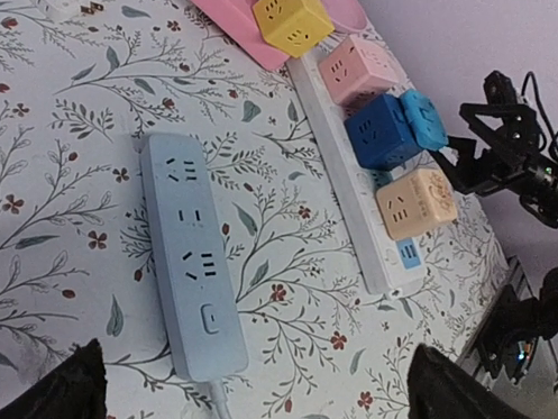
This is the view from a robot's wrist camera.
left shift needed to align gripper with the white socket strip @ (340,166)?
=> Nope.
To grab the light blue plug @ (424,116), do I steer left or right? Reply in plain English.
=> The light blue plug @ (424,116) lies to the gripper's right.
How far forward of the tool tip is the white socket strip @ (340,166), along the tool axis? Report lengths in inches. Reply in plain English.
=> The remaining forward travel before the fingers are even with the white socket strip @ (340,166) is 11.5 in.
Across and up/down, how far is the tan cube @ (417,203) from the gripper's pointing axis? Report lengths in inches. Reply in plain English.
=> To center the tan cube @ (417,203) on the tool axis, the gripper moves 5.9 in right and 3.1 in down.
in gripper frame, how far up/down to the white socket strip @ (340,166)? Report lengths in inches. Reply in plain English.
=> In gripper coordinates, the vertical correction needed to align with the white socket strip @ (340,166) is 2.7 in down.
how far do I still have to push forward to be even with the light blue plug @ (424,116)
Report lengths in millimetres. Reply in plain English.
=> The fingertips would draw level with the light blue plug @ (424,116) after a forward move of 301 mm.
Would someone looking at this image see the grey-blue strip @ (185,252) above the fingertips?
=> Yep.
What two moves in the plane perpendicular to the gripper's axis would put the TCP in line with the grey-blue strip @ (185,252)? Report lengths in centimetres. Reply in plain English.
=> In the end effector's frame, pointing the fingers straight at the grey-blue strip @ (185,252) calls for a shift of 4.6 cm left and 6.0 cm down.
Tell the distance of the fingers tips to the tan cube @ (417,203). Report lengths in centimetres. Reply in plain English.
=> Right now, the tan cube @ (417,203) is 28.8 cm from the gripper tips.
